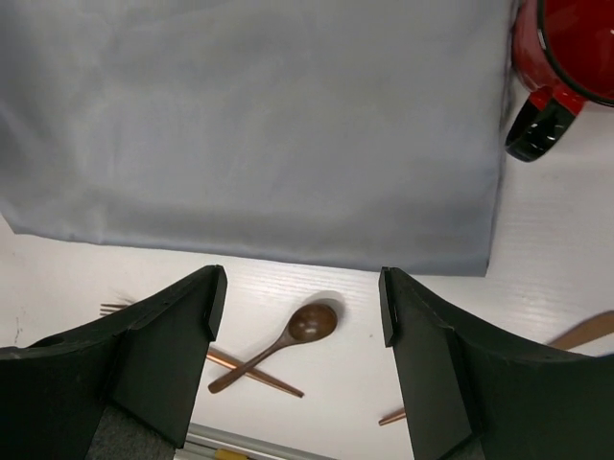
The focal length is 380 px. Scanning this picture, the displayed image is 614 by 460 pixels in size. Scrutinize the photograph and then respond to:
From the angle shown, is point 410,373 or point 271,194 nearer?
point 410,373

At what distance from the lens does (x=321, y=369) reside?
13.05 inches

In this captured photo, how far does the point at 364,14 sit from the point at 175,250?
247 millimetres

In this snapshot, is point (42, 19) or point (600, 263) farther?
point (42, 19)

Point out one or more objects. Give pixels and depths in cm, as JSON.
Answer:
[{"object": "red mug", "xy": [566, 48], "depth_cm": 21.8}, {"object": "cloth", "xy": [259, 125], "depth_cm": 28.9}, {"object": "wooden spoon", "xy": [288, 340], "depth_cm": 32.2}]

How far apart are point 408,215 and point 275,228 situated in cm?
10.5

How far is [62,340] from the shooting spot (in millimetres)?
77

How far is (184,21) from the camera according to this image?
287 millimetres

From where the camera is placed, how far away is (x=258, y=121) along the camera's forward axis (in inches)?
11.36

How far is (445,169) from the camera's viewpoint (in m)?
0.26

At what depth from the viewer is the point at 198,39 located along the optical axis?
11.29 inches

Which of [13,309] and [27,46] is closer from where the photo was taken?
[27,46]

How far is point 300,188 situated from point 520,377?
0.25 m

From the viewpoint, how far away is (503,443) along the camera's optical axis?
0.06 m

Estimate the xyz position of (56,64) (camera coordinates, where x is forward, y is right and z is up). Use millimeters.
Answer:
(334, -233, 146)

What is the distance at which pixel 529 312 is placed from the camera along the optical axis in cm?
26.6

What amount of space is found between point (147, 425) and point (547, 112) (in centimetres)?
19.4

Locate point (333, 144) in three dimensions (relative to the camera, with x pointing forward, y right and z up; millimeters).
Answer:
(277, 13, 61)
